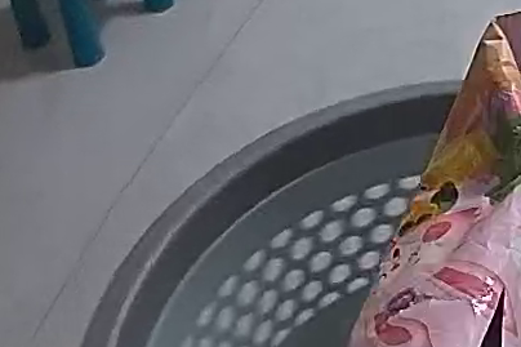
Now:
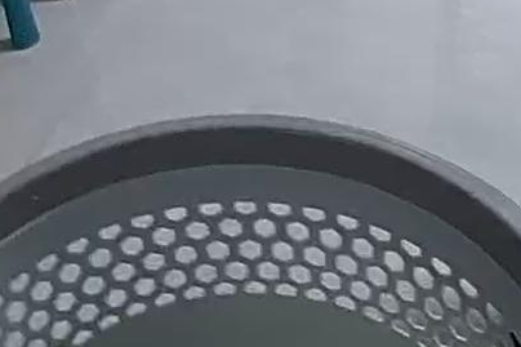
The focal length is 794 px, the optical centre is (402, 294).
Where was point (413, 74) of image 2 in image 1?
out of view
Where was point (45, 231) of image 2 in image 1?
[314, 186]
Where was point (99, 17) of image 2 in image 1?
out of view
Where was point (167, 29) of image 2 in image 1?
out of view
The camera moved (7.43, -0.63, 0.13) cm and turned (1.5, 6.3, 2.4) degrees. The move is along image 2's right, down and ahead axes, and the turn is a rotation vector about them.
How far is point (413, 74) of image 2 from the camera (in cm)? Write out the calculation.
Match in image 1: out of view, so can't triangulate
Estimated depth ≈ 113.1 cm
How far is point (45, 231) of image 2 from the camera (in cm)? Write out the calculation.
Match in image 1: (314, 186)
Lens distortion: too large to triangulate
Estimated depth ≈ 29.1 cm
